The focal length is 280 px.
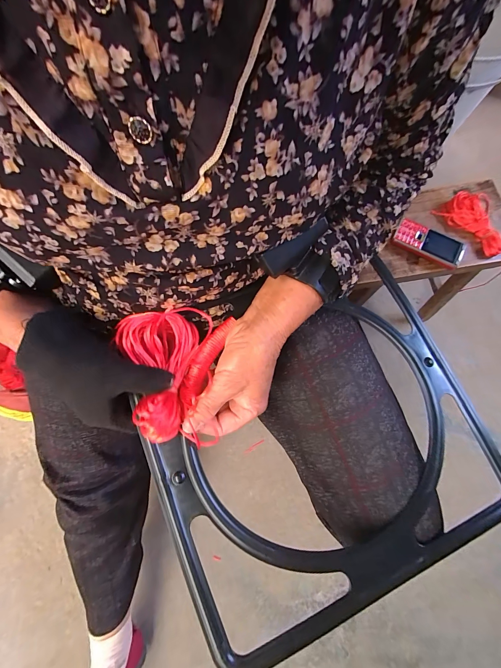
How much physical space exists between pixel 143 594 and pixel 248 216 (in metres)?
0.88

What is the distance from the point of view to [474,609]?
660 mm

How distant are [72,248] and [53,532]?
2.714 ft

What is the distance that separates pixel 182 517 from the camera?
250 mm

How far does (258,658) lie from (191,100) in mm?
395

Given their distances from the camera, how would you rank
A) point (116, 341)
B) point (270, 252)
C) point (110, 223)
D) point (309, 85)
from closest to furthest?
point (309, 85)
point (110, 223)
point (270, 252)
point (116, 341)

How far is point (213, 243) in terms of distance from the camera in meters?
0.22

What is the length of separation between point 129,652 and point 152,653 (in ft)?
0.28

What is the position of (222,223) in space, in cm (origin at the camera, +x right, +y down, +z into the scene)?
(-2.0, -7.8, 19.7)

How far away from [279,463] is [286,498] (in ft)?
0.27

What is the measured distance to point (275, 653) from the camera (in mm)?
232

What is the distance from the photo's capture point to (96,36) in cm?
11.4

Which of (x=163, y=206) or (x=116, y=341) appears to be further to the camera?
(x=116, y=341)

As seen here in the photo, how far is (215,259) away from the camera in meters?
0.22

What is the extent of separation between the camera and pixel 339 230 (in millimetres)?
269

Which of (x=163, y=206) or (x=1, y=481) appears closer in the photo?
(x=163, y=206)

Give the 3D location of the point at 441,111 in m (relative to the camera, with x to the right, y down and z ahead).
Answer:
(0.152, -0.177, 0.223)

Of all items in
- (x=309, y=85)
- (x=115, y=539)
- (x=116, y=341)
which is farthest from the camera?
(x=115, y=539)

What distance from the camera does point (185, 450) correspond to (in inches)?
10.42

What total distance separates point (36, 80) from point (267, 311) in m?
0.20

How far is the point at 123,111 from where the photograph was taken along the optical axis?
5.41 inches

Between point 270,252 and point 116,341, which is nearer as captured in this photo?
point 270,252

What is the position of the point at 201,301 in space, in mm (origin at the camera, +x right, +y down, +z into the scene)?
(-49, -32, 283)
